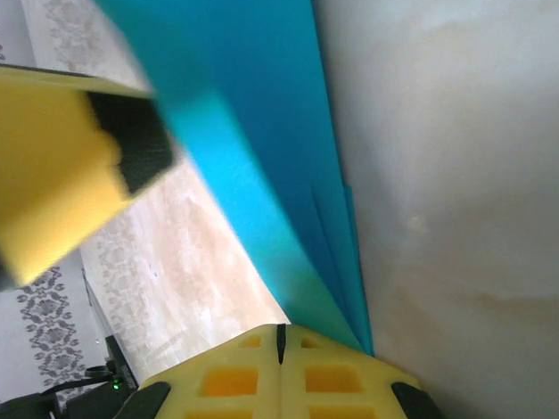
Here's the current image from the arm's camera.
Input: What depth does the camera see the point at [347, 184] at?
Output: Roughly 69 mm
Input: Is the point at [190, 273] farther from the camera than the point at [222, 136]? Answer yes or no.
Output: Yes
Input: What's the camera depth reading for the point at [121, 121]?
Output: Roughly 70 mm
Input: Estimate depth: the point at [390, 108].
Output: Roughly 58 mm
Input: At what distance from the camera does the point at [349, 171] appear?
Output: Roughly 68 mm
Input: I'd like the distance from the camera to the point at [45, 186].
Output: Roughly 76 mm
